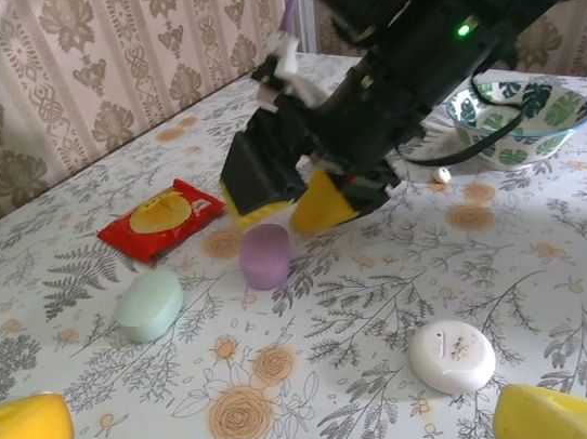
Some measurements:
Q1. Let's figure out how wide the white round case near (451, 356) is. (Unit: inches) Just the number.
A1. 2.0

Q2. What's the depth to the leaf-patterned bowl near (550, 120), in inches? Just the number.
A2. 16.4

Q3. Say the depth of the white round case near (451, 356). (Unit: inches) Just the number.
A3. 9.9

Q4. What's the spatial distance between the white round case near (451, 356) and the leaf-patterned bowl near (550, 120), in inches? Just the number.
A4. 12.1

